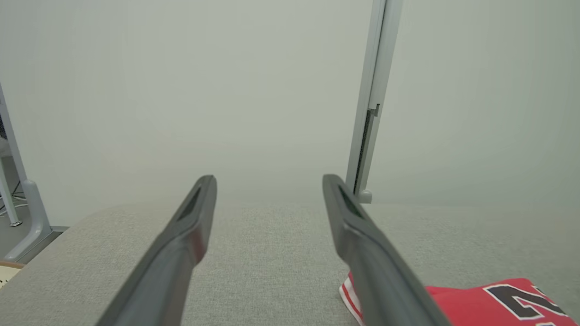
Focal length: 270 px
distance camera to pixel (94, 201)	80.8 centimetres
distance from camera to pixel (81, 14)	62.1 centimetres
farther target (pixel (455, 195), pixel (125, 138))	pixel (455, 195)
camera-to-pixel (230, 82) distance	71.0 centimetres
pixel (511, 118) range from camera	78.5 centimetres
pixel (229, 278) camera range	30.4 centimetres
